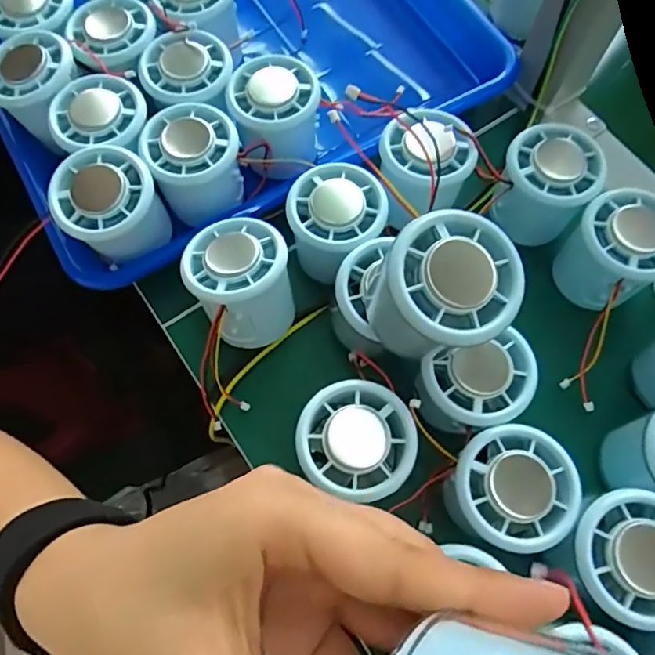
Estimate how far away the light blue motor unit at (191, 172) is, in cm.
33.2
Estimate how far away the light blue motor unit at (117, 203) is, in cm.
31.5
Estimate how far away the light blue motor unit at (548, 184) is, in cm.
33.5
